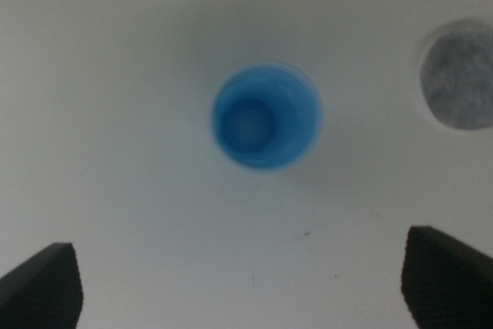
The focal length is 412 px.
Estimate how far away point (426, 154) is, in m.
0.336
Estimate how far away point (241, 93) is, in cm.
32.6
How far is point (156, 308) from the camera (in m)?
0.327
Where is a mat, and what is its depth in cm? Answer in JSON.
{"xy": [468, 75], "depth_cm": 33.5}
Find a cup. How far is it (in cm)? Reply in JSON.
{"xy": [266, 116], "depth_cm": 32.8}
